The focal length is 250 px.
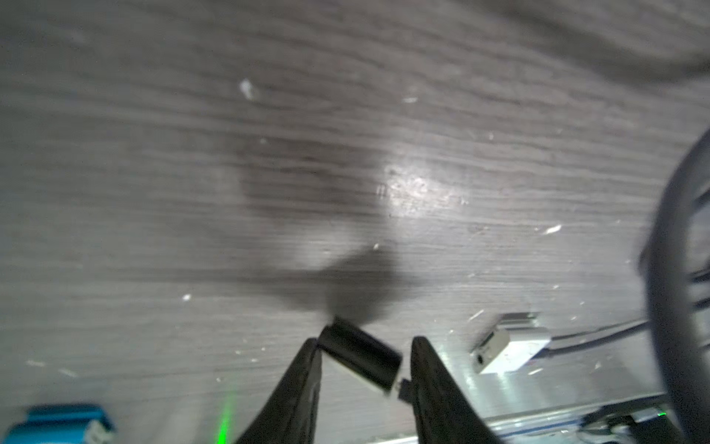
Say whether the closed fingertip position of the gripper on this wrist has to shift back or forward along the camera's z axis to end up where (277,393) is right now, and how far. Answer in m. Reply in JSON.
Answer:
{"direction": "back", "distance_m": 0.024}

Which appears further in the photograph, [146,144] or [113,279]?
[113,279]

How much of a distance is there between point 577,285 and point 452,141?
11.9 cm

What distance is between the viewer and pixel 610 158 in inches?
3.09

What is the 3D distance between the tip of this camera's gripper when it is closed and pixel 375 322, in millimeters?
21

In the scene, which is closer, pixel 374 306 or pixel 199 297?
pixel 199 297

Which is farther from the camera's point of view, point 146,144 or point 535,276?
point 535,276

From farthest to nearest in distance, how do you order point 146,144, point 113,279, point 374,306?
point 374,306, point 113,279, point 146,144

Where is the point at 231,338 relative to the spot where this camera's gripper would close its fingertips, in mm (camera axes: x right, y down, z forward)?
(-54, -2, 7)

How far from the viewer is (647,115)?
0.233 feet

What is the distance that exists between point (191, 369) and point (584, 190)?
0.172 m

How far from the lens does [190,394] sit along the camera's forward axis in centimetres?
12.6

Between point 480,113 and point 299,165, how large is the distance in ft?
0.153

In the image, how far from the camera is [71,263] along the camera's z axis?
6.8 cm

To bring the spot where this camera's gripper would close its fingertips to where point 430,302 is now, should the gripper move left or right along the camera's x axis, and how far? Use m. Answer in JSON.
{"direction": "right", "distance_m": 0.031}

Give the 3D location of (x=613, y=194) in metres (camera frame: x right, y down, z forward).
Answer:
(0.091, -0.006, 0.089)

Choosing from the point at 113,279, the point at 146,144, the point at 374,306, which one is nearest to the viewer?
the point at 146,144

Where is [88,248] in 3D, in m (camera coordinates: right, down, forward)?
(-0.073, 0.009, 0.066)

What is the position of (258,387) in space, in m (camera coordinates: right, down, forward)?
(-0.056, 0.088, 0.134)

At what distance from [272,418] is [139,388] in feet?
0.319

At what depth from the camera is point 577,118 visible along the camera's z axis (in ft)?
0.222

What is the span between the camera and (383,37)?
0.162 ft

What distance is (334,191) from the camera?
0.069m

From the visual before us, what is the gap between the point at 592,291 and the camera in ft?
0.442

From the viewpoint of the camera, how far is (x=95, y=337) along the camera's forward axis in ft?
0.287

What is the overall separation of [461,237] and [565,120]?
1.70 inches
